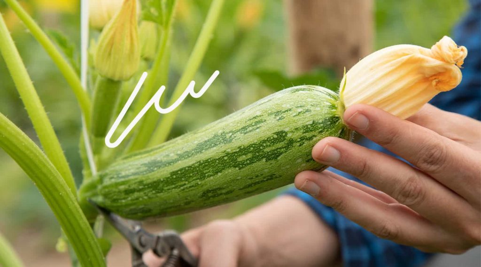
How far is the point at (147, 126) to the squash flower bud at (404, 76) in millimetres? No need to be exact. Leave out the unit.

181

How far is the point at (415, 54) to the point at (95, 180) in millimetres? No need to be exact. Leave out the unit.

219

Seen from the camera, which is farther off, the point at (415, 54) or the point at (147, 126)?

point at (147, 126)

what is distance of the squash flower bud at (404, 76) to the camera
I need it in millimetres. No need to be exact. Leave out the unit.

475

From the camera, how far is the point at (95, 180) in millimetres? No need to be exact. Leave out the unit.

542

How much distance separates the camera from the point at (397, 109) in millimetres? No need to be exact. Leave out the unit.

481

